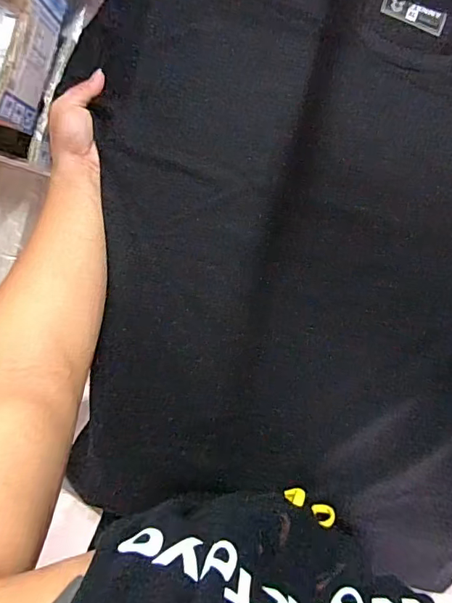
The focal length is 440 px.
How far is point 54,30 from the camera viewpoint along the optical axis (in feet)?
1.544

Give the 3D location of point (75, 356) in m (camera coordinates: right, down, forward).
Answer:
(-0.126, 0.043, 0.405)

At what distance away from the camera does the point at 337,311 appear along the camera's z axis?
477 millimetres

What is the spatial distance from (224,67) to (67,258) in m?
0.250

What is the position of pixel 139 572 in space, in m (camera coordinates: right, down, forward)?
(-0.041, 0.135, 0.247)

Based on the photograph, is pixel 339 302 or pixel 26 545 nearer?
pixel 26 545

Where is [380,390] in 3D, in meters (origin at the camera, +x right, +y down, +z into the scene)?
(0.173, 0.093, 0.471)

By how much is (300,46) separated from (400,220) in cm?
21.3

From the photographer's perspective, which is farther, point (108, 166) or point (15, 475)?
point (108, 166)

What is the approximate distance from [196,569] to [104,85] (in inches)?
17.89

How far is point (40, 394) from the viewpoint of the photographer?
13.56 inches

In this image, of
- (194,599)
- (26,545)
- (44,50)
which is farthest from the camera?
(44,50)

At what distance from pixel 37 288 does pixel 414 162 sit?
0.395m

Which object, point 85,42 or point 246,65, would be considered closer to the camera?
point 246,65

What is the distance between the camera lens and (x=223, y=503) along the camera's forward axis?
410 millimetres

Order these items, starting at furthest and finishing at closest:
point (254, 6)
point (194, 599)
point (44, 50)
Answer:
1. point (44, 50)
2. point (254, 6)
3. point (194, 599)

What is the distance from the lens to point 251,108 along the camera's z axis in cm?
43.5

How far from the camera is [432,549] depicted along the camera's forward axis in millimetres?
464

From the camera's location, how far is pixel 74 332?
16.07 inches

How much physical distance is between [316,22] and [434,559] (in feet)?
1.874

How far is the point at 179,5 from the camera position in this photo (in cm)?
43.7

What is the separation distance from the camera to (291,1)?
1.361 feet

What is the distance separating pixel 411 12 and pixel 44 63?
0.399 meters
